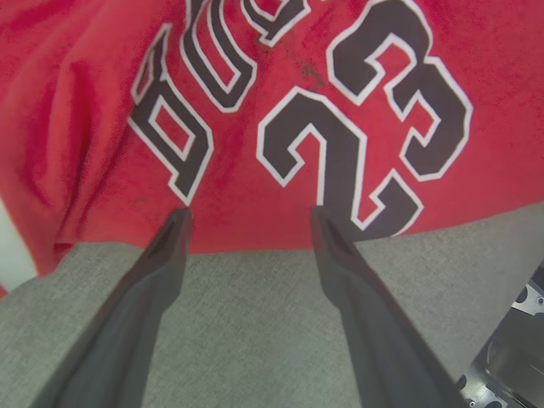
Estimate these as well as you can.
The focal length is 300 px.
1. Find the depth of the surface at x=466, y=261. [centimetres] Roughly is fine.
Depth: 16 centimetres.
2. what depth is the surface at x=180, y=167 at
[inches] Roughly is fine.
Looks like 5 inches.
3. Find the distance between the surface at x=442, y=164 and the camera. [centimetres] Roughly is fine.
Maybe 14 centimetres.
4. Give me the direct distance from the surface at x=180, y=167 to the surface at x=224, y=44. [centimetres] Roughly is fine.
Around 6 centimetres.
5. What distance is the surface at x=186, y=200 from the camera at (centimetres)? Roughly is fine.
About 12 centimetres from the camera.
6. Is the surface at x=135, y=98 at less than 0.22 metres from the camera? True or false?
True.
